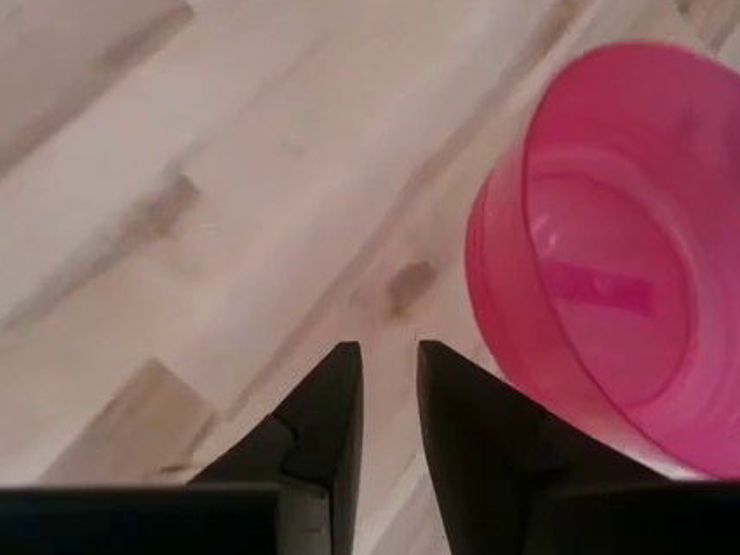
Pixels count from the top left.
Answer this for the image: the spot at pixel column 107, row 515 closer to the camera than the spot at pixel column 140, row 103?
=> Yes.
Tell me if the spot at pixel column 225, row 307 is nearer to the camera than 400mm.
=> Yes.
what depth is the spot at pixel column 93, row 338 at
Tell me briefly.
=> Depth: 218mm.
